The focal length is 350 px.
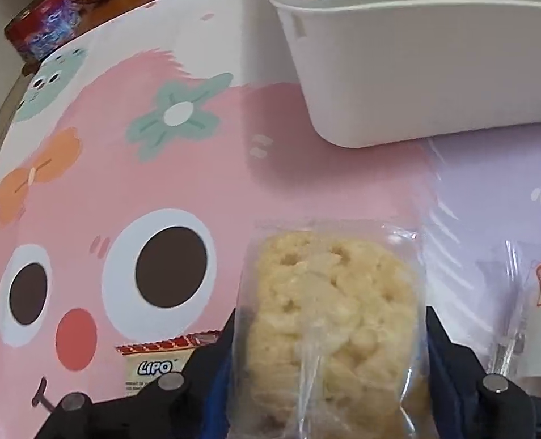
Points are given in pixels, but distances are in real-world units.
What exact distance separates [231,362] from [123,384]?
0.278 feet

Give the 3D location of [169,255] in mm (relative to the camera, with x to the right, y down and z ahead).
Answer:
(-50, 17, 167)

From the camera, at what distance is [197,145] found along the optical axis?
19.7 cm

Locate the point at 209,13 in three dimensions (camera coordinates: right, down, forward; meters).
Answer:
(-0.064, -0.190, 0.282)

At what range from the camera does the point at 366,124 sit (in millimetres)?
147

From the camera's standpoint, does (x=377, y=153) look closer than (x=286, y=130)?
Yes

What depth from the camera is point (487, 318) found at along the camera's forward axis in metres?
0.12

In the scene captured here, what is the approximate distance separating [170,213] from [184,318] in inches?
2.24

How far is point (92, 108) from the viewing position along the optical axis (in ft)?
0.82

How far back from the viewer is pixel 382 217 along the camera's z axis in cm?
14.9

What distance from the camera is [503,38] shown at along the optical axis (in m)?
0.10

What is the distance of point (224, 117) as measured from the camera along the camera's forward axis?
0.666 feet

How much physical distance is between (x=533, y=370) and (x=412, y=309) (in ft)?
0.16

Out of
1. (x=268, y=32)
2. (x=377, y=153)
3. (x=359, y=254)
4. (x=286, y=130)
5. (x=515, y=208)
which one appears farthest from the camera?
(x=268, y=32)

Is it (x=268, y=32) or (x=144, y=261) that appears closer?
(x=144, y=261)

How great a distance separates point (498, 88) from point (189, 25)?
0.860ft

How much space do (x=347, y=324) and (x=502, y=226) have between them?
9.6 centimetres

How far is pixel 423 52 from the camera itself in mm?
108

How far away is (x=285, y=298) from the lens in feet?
0.34

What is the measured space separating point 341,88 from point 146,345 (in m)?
0.13

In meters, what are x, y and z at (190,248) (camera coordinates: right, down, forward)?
(-0.039, 0.014, 0.166)

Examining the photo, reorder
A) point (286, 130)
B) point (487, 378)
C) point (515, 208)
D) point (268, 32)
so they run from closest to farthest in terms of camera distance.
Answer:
point (487, 378), point (515, 208), point (286, 130), point (268, 32)

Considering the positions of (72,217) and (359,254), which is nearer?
(359,254)
